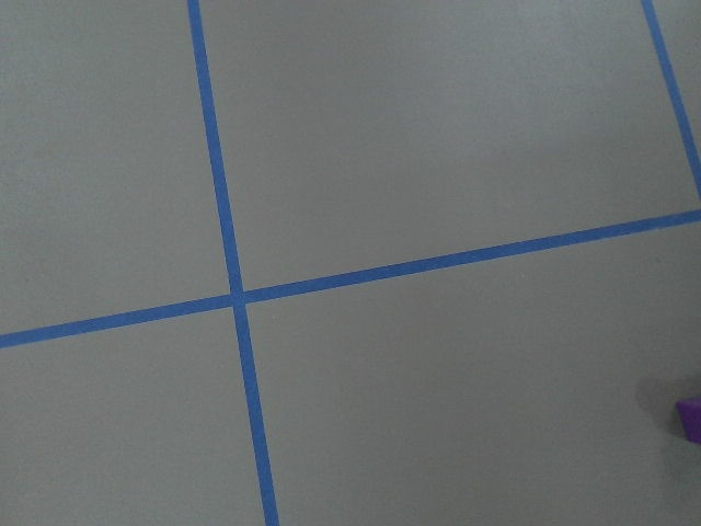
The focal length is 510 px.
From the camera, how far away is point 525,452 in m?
0.389

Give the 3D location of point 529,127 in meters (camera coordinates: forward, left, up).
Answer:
(0.431, -0.151, 0.117)

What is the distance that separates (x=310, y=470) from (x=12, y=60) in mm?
410

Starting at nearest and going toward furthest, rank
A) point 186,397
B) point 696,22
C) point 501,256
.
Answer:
point 186,397 → point 501,256 → point 696,22

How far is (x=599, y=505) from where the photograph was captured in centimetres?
38.6

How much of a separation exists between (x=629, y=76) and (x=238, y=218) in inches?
14.10

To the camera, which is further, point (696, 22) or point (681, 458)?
point (696, 22)

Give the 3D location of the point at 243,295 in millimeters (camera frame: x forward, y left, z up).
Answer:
(398, 84, -23)

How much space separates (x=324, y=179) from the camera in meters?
0.415

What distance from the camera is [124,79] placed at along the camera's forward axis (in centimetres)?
42.0

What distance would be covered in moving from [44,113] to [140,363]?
0.718ft

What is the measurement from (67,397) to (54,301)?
0.240 feet

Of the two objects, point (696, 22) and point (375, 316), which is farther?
point (696, 22)

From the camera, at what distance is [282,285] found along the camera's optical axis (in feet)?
1.314

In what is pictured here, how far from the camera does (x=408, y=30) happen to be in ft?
1.442

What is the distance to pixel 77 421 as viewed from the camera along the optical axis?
37.8 centimetres

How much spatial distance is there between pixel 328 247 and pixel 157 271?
5.29 inches

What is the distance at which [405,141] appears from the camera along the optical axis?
423 mm

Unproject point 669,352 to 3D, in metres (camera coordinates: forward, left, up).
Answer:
(0.407, -0.255, -0.069)

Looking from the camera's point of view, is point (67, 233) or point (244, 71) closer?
point (67, 233)

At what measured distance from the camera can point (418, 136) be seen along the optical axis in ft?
1.394

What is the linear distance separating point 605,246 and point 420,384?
190 mm

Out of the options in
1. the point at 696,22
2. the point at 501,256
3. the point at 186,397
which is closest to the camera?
the point at 186,397
